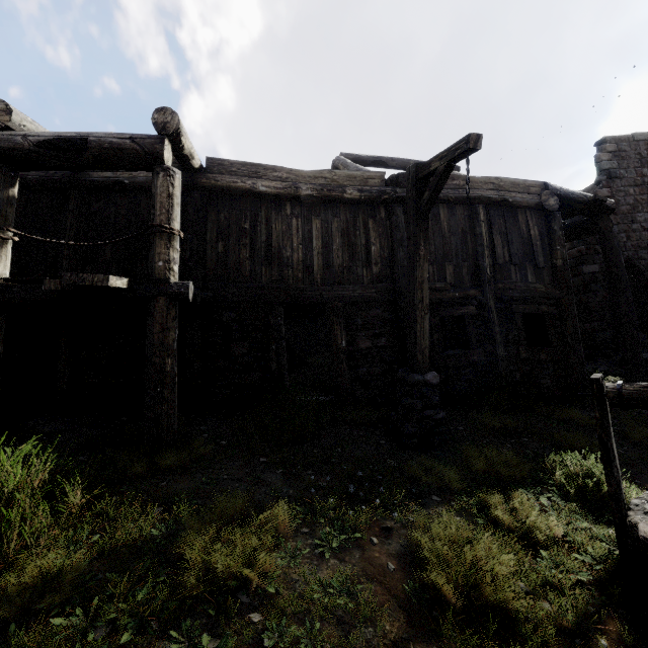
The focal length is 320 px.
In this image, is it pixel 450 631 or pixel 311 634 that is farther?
pixel 450 631

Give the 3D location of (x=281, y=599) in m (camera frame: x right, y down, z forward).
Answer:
(-0.32, 2.10, 2.46)

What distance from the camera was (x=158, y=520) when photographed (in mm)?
3270

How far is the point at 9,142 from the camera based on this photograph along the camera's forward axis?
4551mm

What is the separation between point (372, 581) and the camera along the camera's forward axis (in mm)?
2775

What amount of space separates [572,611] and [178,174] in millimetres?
6774

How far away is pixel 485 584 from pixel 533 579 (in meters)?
0.73

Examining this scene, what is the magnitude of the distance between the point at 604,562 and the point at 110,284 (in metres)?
6.12

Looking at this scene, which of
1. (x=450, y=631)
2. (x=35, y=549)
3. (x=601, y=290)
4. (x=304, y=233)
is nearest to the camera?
(x=450, y=631)

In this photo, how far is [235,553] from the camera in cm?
261

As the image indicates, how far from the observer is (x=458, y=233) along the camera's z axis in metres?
8.48

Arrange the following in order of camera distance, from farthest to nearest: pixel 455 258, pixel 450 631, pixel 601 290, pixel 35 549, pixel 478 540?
pixel 601 290
pixel 455 258
pixel 478 540
pixel 35 549
pixel 450 631

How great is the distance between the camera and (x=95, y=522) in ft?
10.1

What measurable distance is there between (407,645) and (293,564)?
1033mm

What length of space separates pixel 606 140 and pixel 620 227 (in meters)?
4.02

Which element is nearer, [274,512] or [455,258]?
[274,512]

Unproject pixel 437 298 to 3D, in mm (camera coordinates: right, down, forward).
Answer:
(2878, -652, 8188)

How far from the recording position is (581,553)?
3.26 m

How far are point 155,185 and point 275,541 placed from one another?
16.6 ft

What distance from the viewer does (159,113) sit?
4957mm

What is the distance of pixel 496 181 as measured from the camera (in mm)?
8852

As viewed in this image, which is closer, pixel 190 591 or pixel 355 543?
pixel 190 591

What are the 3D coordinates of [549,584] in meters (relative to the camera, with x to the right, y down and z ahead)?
(2.00, 2.32, 2.88)
